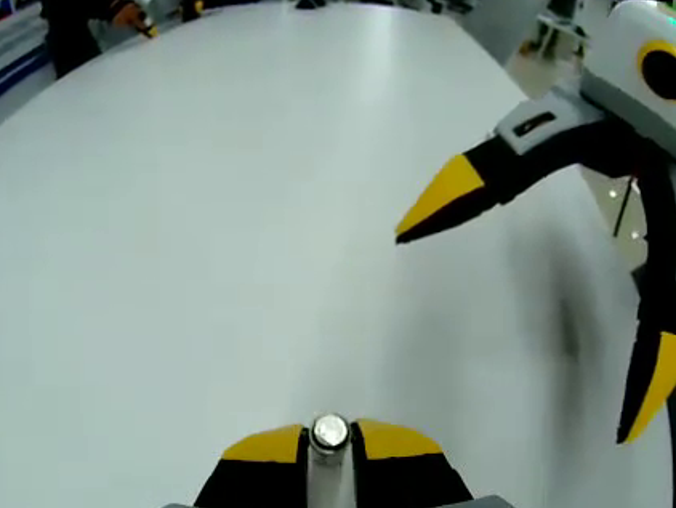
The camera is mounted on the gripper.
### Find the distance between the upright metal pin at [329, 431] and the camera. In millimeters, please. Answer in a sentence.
From the viewpoint of this photo, the upright metal pin at [329, 431] is 116 millimeters away.

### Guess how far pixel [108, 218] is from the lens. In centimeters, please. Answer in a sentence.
Looking through the camera, pixel [108, 218] is about 25.2 centimeters away.

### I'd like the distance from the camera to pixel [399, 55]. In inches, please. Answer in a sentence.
Measured from the camera, pixel [399, 55] is 23.0 inches away.

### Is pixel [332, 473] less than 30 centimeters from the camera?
yep

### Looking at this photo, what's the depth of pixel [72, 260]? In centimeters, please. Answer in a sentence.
In camera coordinates, pixel [72, 260] has a depth of 22.0 centimeters.

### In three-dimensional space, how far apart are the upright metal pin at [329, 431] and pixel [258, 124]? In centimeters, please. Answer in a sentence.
The Euclidean distance from the upright metal pin at [329, 431] to pixel [258, 124] measures 33.6 centimeters.

